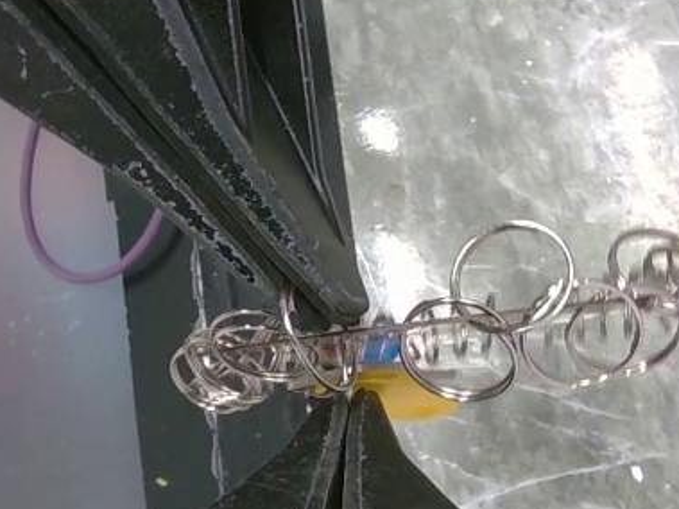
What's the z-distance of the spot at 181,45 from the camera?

102 mm from the camera.

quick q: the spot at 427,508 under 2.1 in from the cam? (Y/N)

N

